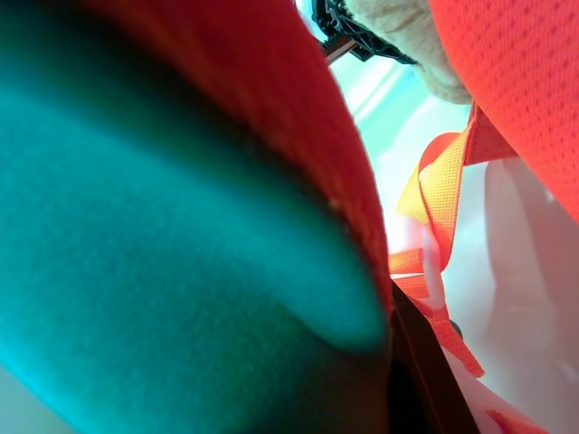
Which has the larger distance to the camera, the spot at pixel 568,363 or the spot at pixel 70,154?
The spot at pixel 568,363.
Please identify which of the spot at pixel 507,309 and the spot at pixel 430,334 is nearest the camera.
The spot at pixel 430,334.
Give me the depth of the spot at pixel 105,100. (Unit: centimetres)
~4.8 centimetres.
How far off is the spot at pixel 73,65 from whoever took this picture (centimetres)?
~4.5 centimetres.
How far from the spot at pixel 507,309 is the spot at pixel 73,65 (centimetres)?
~22.3 centimetres.
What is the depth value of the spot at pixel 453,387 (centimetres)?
~6.2 centimetres.
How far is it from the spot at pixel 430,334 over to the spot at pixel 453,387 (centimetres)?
~1.1 centimetres.
